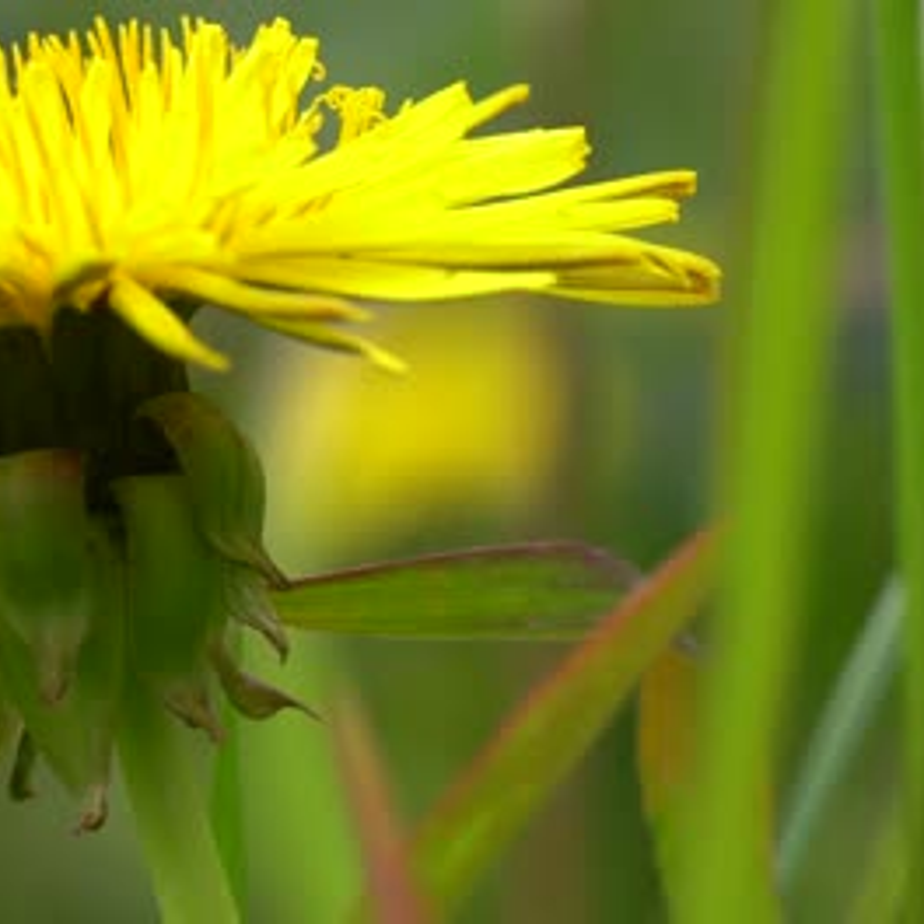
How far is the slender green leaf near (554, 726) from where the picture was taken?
About 160 mm.
